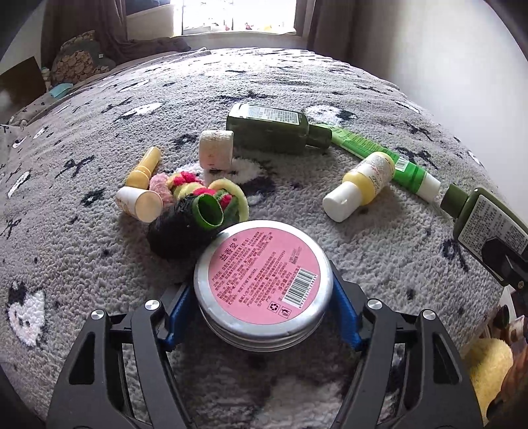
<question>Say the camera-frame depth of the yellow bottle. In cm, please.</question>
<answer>Depth: 14.2 centimeters.</answer>
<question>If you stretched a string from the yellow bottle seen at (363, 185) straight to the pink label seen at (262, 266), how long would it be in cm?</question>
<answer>roughly 10.3 centimeters</answer>
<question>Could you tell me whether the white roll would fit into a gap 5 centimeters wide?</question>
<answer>yes</answer>
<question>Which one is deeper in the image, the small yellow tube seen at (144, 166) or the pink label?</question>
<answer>The small yellow tube is further away.</answer>
